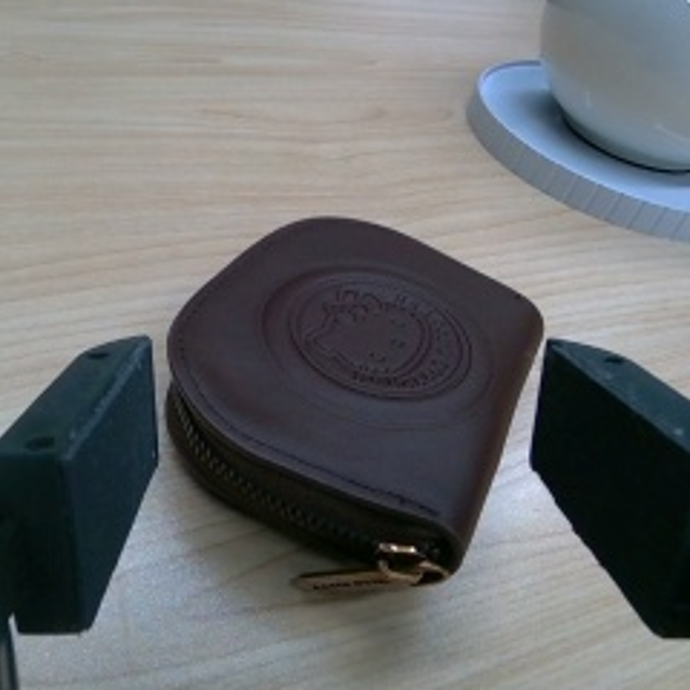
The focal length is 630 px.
1. What's the actual width across the brown leather pouch in inches? Reply in plain English.
A gripper closing on the brown leather pouch needs an opening of about 3.3 inches.
